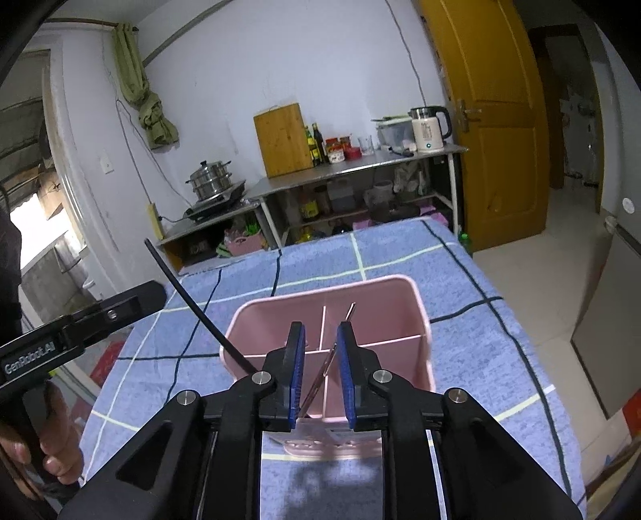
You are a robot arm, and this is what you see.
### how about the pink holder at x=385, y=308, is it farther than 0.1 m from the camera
Yes

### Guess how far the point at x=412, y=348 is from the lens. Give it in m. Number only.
0.158

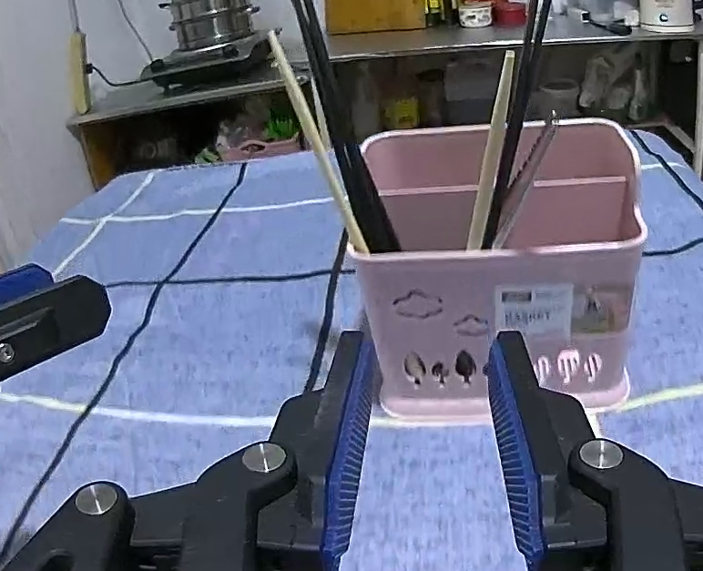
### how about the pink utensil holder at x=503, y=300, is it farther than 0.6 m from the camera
No

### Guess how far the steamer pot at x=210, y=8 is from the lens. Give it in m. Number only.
1.367

